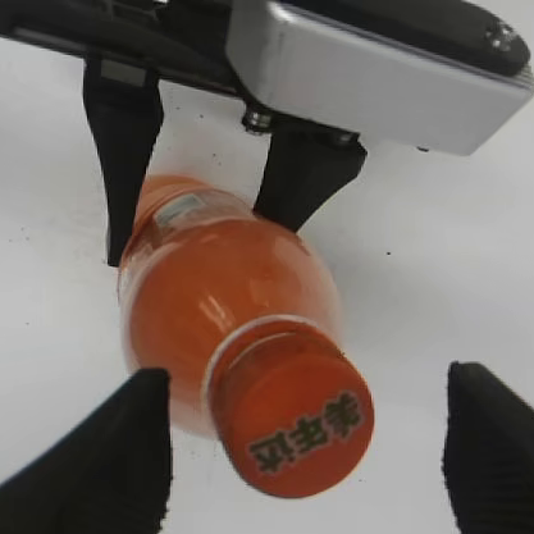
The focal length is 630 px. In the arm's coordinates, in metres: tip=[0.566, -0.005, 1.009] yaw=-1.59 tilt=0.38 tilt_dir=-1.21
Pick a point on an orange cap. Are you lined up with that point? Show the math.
Orange cap: pixel (292, 404)
Where the gripper would land: (312, 415)
Offset right in the picture ≈ -0.005 m
Offset up in the picture ≈ 0.006 m
Picture right, in the arm's axes = (cos(yaw), sin(yaw)) = (cos(-1.59), sin(-1.59)) = (-0.019, -1.000)
Picture up, in the arm's axes = (-sin(yaw), cos(yaw)) = (1.000, -0.019)
Move = offset right × picture right + offset up × picture up = -0.005 × (-0.019, -1.000) + 0.006 × (1.000, -0.019) = (0.006, 0.005) m
Goal = tip + move = (0.566, -0.005) + (0.006, 0.005) = (0.572, 0.000) m
Length of the move = √(0.006² + 0.005²) = 0.008 m
Lined up (within 0.02 m)? 0.008 < 0.02, so yes
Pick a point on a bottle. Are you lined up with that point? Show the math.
Bottle: pixel (229, 304)
Where the gripper would land: (312, 415)
Offset right in the picture ≈ -0.006 m
Offset up in the picture ≈ 0.012 m
Picture right, in the arm's axes = (cos(yaw), sin(yaw)) = (cos(-1.59), sin(-1.59)) = (-0.019, -1.000)
Picture up, in the arm's axes = (-sin(yaw), cos(yaw)) = (1.000, -0.019)
Move = offset right × picture right + offset up × picture up = -0.006 × (-0.019, -1.000) + 0.012 × (1.000, -0.019) = (0.012, 0.006) m
Goal = tip + move = (0.566, -0.005) + (0.012, 0.006) = (0.578, 0.001) m
Length of the move = √(0.012² + 0.006²) = 0.013 m
Lined up (within 0.02 m)? 0.013 < 0.02, so yes
